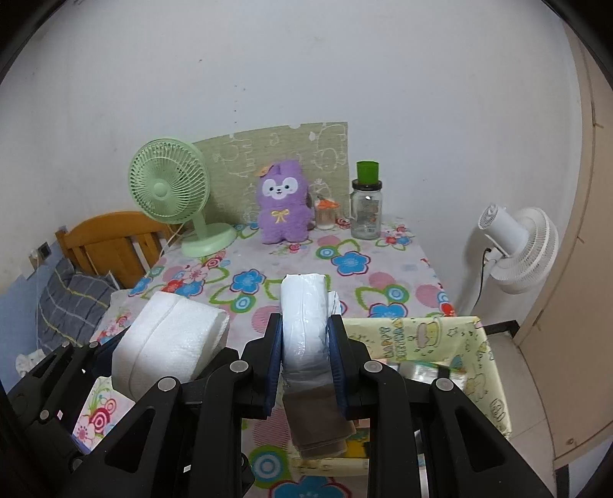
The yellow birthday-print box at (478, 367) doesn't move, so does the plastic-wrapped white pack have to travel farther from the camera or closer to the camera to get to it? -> Farther
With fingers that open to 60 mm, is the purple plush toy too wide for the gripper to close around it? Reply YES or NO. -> YES
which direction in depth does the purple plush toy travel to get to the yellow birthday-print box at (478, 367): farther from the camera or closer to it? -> Closer
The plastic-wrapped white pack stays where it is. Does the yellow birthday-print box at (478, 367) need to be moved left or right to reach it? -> Left
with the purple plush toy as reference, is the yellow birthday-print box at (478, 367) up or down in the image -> Down
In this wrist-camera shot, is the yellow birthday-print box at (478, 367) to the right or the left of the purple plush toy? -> Right
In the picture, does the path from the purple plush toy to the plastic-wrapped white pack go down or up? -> Down
